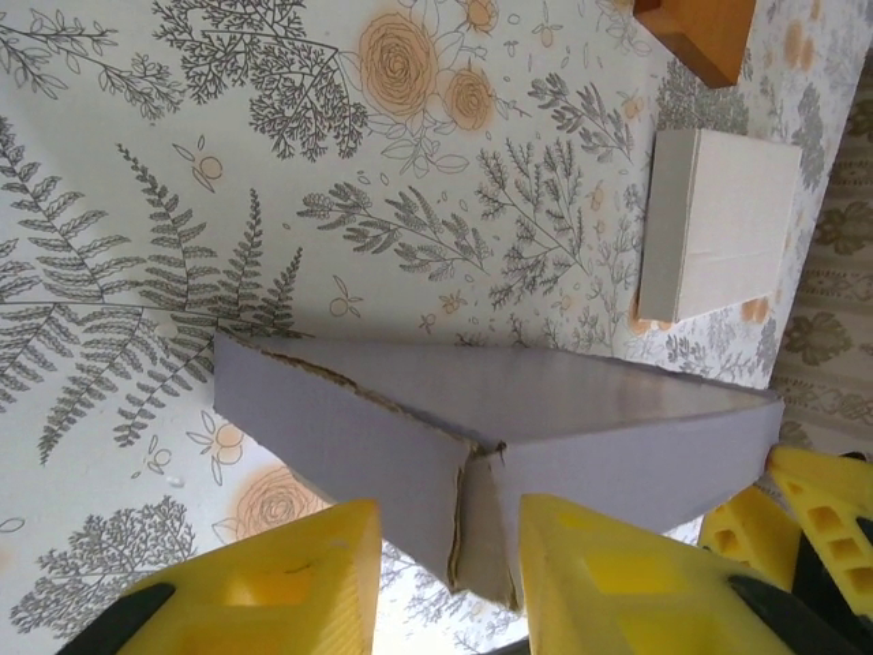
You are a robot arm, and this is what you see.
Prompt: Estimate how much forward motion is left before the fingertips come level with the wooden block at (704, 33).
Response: Estimated 32.1 centimetres.

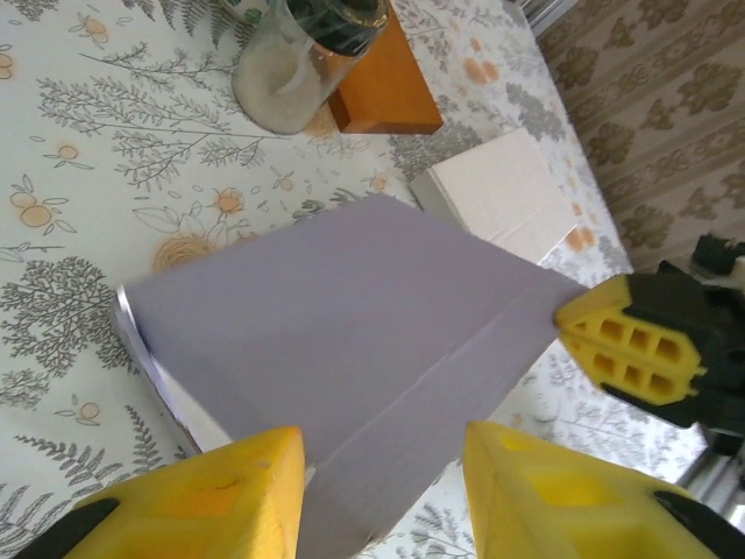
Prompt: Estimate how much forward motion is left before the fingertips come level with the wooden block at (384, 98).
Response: Estimated 36.5 centimetres.

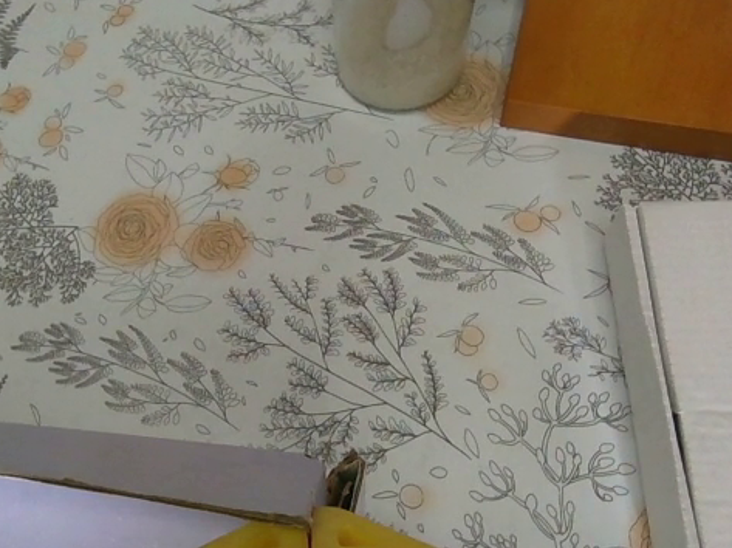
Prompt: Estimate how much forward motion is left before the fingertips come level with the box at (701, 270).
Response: Estimated 13.2 centimetres.

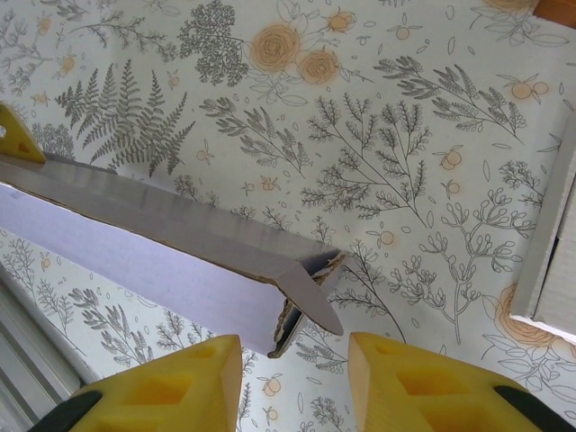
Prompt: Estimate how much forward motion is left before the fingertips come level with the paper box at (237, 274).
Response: Estimated 2.3 centimetres.

